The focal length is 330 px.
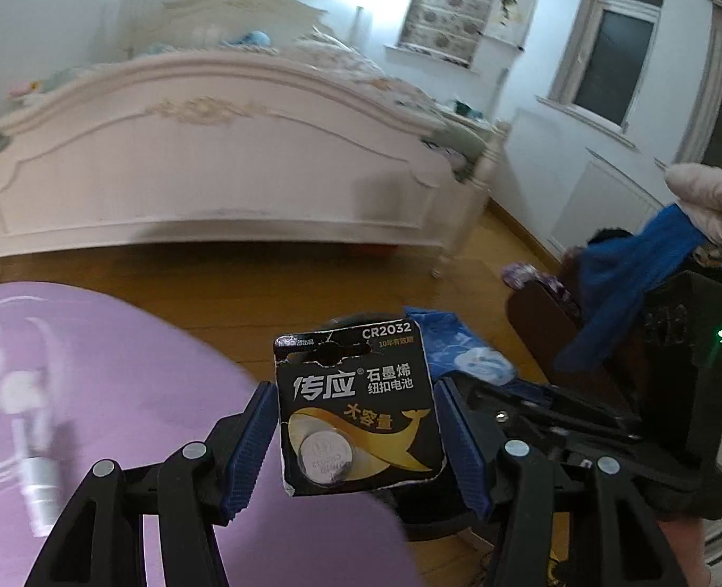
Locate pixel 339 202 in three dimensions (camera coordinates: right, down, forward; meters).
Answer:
(-0.067, -0.290, 1.021)

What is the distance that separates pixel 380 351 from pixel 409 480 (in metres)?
0.049

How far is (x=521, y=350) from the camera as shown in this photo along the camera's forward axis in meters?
1.173

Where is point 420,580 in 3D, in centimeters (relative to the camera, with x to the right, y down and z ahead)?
(3.1, 14.3, 11.5)

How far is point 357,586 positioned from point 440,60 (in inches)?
118.06

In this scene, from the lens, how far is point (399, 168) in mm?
996

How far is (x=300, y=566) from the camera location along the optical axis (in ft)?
0.361

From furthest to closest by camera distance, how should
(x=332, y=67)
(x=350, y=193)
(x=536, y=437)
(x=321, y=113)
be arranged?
1. (x=332, y=67)
2. (x=350, y=193)
3. (x=321, y=113)
4. (x=536, y=437)

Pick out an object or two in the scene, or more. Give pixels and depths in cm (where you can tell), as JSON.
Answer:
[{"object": "silver cap", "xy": [35, 487]}, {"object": "purple tablecloth", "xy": [125, 376], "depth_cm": 15.5}, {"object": "black battery card", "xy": [359, 407], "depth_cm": 10.9}]

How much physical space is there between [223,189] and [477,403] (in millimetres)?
913

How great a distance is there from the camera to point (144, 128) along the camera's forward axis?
63.9 cm

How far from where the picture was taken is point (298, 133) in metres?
0.816

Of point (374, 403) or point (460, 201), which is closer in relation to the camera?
point (374, 403)

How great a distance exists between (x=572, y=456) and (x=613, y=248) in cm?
98.9

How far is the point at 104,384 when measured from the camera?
0.480ft

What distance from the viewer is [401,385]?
0.113 metres

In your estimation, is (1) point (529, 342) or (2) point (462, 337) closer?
(2) point (462, 337)

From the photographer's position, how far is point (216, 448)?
73 mm
